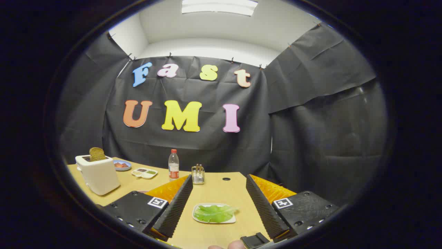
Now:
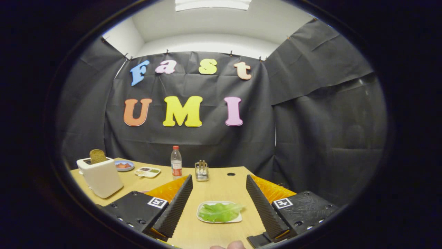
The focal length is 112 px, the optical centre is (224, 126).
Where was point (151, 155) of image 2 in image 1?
[148, 157]
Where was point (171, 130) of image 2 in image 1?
[169, 134]
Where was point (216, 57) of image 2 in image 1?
[217, 63]
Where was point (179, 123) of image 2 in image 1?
[178, 128]
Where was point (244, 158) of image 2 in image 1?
[240, 164]
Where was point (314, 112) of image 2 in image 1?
[310, 121]
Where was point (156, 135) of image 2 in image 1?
[154, 137]
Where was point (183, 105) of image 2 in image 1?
[182, 109]
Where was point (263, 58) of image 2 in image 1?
[263, 66]
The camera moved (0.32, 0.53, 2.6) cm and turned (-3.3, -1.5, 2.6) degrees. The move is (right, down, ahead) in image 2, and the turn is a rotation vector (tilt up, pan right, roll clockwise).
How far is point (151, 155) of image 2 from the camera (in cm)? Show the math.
In image 1: (148, 157)
Lens distortion: too large to triangulate
Depth ≈ 81.5 cm
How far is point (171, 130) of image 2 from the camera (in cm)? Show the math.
In image 1: (169, 134)
Lens distortion: too large to triangulate
Depth ≈ 90.4 cm
